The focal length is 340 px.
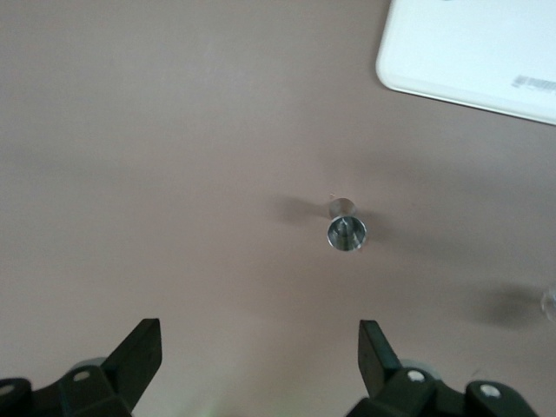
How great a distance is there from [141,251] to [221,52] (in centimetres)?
34.9

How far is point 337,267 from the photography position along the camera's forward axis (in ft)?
1.822

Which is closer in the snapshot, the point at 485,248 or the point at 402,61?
the point at 402,61

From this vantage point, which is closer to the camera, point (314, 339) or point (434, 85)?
point (434, 85)

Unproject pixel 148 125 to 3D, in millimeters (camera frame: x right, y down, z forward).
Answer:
(-204, -134, 519)

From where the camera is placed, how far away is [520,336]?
561 mm

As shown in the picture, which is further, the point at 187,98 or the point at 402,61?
the point at 187,98

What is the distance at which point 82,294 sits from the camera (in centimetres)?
61.2

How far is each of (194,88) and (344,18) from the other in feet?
0.767

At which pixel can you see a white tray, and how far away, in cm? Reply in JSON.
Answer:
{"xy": [474, 51], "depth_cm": 45.4}

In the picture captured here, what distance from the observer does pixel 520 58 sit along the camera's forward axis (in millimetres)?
451

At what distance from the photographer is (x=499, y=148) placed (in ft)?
1.588

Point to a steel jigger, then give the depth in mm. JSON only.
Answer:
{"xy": [346, 228], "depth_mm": 419}

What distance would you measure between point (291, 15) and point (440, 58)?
213mm

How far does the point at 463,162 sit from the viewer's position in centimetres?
49.4

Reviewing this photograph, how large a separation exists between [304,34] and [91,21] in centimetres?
31.0

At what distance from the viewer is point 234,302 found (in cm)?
58.9

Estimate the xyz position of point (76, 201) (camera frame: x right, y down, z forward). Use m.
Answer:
(-0.344, -0.017, 0.563)

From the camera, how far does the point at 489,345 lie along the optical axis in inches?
22.44
